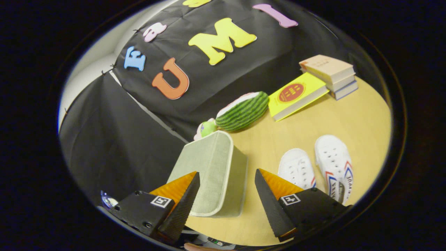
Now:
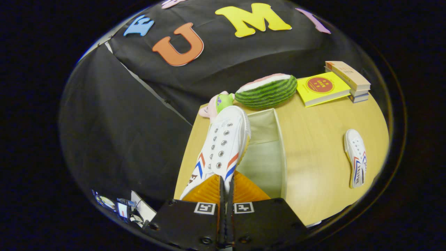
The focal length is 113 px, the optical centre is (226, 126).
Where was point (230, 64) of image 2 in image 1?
[213, 93]
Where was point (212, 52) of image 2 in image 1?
[196, 84]
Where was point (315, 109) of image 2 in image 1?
[285, 122]
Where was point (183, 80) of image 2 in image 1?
[181, 111]
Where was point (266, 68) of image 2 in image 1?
[244, 90]
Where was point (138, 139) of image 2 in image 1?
[150, 159]
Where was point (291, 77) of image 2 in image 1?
[258, 95]
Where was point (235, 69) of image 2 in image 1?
[217, 97]
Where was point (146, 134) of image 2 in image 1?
[157, 156]
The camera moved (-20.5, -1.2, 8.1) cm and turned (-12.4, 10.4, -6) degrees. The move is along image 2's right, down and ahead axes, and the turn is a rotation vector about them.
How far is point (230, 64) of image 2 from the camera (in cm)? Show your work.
Match in image 1: (213, 93)
Lens distortion: too large to triangulate
Estimated depth ≈ 55.8 cm
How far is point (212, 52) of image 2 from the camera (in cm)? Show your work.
Match in image 1: (196, 84)
Lens distortion: too large to triangulate
Estimated depth ≈ 49.8 cm
